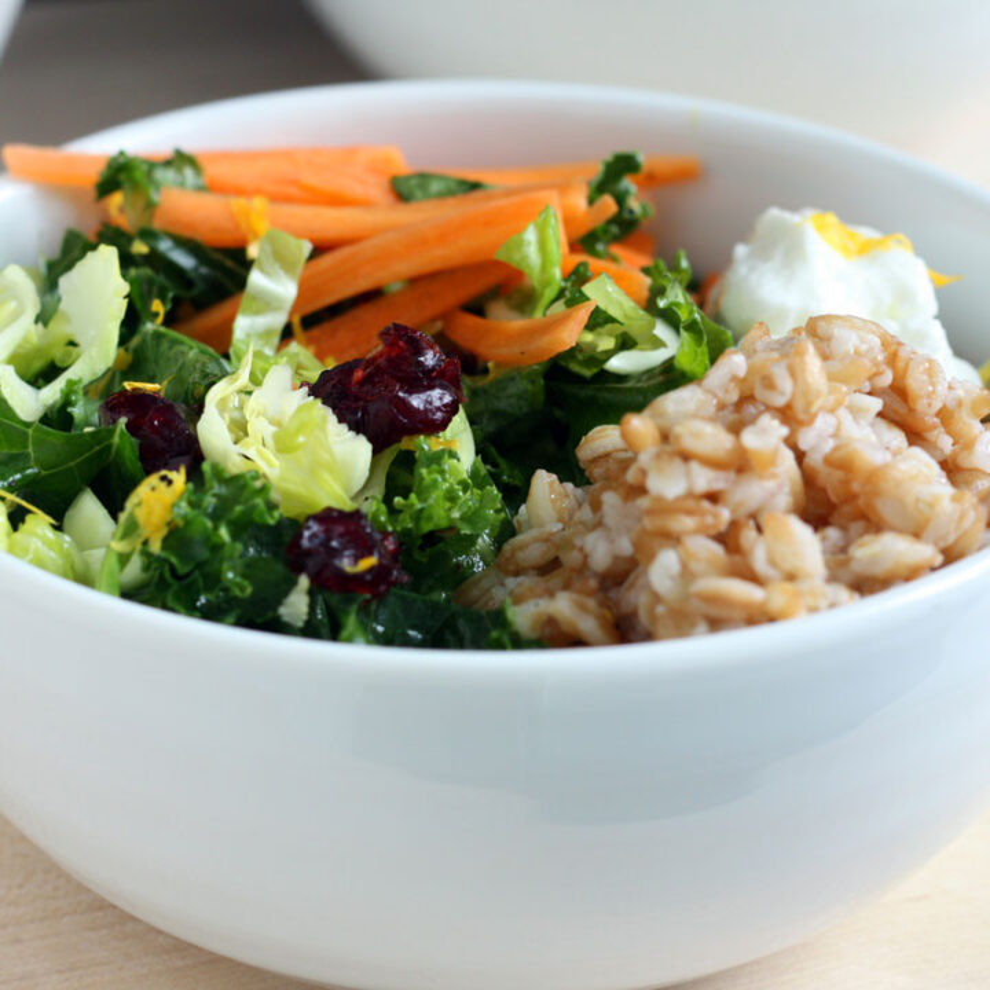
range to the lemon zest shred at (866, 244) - 27.5 centimeters
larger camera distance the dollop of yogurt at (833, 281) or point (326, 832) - The dollop of yogurt at (833, 281)
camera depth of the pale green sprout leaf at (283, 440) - 22.9 centimeters
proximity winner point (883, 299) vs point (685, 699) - Point (685, 699)
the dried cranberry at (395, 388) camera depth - 23.1 centimeters
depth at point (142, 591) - 21.9 centimeters
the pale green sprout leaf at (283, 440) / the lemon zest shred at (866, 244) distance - 8.8 centimeters
